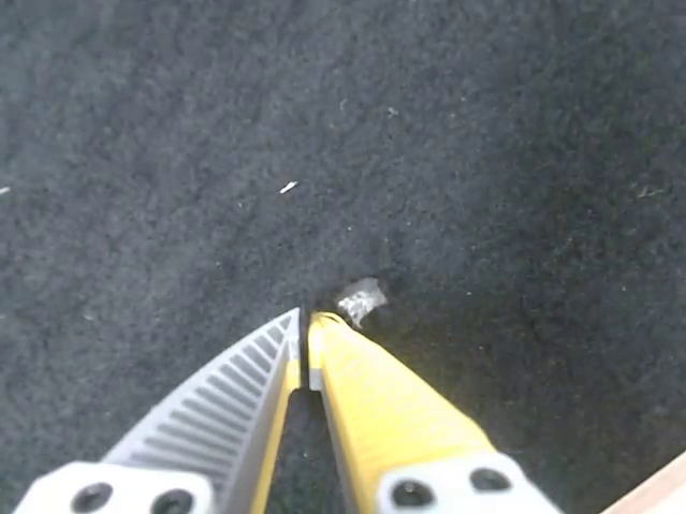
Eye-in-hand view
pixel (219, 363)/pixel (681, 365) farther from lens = Pixel (681, 365)
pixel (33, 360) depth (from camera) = 123 mm
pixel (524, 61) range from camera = 121 mm
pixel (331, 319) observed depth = 127 mm
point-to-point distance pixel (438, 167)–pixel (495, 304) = 40 mm
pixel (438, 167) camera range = 124 mm
